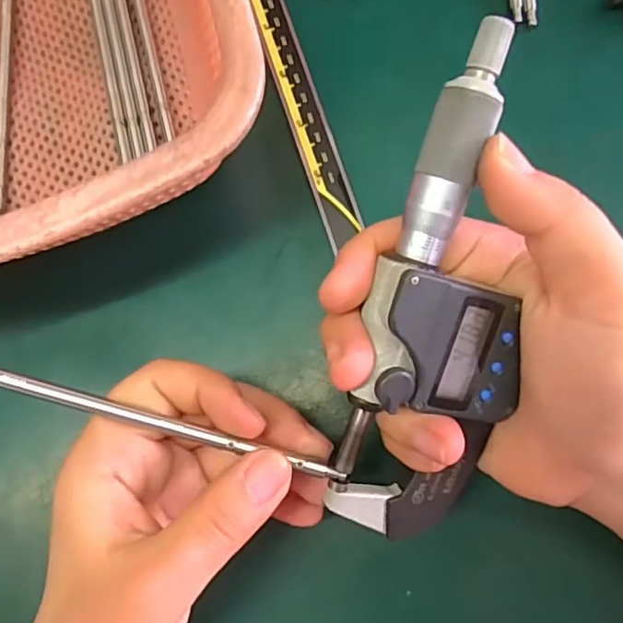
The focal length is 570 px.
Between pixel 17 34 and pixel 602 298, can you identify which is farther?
pixel 17 34

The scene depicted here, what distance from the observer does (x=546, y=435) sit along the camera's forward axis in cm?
17.2

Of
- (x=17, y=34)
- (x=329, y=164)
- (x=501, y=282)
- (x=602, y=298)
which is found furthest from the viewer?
(x=17, y=34)

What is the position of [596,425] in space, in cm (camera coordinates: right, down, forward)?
(8.2, 3.3, 16.1)

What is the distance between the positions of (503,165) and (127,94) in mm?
185

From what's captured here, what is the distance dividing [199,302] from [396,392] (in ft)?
0.397

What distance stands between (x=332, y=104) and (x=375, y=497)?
173mm

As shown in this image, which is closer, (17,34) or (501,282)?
(501,282)

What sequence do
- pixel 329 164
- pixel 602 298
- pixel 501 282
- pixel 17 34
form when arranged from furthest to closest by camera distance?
pixel 17 34 → pixel 329 164 → pixel 501 282 → pixel 602 298

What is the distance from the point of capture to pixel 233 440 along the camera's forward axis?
185mm

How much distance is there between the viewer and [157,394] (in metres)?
0.189

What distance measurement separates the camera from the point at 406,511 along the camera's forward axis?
194 mm

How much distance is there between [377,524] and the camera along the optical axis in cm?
19.3

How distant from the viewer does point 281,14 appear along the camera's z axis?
0.272 meters

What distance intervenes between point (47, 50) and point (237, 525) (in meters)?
0.243

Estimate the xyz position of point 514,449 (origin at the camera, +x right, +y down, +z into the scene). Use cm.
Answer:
(6.7, 4.5, 18.4)

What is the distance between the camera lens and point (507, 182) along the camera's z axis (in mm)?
153

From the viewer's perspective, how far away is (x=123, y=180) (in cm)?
18.9

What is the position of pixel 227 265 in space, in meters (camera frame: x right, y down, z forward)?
(-0.037, -0.020, 0.259)

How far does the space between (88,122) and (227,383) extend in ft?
0.515

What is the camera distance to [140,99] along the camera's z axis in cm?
26.4

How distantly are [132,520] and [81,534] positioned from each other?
0.048 ft
